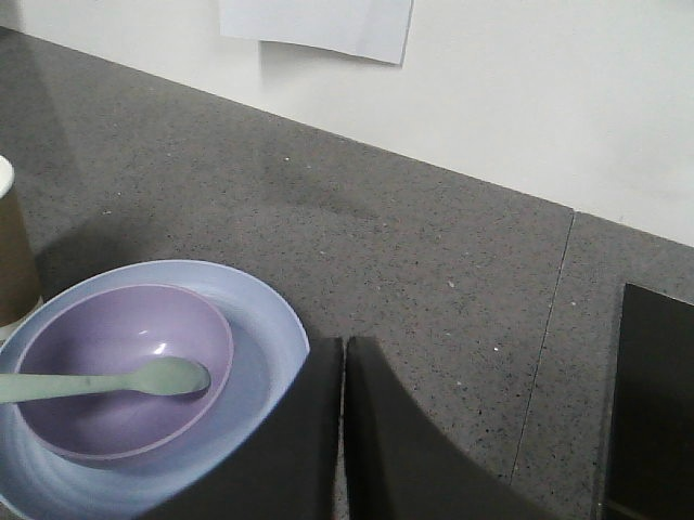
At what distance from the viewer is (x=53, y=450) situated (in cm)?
29.8

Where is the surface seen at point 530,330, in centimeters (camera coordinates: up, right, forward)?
(-7.6, 15.8, 46.5)

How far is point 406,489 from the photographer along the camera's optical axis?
0.209 ft

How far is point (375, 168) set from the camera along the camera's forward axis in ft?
2.079

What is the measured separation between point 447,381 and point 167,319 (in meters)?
0.221

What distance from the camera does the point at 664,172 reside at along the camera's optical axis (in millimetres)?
543

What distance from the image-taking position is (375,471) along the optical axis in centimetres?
6.8

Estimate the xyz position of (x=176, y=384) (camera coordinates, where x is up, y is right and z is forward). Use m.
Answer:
(-0.097, -0.117, 0.368)

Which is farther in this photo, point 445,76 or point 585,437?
point 445,76

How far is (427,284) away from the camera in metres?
0.496

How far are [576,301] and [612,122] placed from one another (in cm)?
18.5

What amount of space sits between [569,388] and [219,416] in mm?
268

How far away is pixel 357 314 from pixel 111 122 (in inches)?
16.28

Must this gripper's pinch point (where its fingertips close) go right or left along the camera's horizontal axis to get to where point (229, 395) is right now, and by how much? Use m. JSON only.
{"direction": "left", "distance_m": 0.086}

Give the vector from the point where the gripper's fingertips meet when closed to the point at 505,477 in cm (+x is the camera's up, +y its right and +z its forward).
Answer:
(-12.9, 10.7, 24.6)

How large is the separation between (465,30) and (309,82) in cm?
20.2

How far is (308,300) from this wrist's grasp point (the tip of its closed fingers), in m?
0.350

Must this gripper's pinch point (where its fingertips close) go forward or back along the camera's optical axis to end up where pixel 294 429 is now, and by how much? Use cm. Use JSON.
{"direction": "back", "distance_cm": 4.2}

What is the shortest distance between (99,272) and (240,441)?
0.215 metres

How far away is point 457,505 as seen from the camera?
0.060m

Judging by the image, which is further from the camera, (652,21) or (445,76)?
(445,76)

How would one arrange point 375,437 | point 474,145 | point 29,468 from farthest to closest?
point 474,145, point 29,468, point 375,437

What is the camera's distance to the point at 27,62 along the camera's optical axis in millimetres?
757

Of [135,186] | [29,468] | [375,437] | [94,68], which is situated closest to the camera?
[375,437]

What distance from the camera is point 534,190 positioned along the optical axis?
614 millimetres

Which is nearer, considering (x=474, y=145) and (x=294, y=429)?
(x=294, y=429)

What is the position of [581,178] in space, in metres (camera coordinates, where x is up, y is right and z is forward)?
(0.070, 0.252, 0.583)
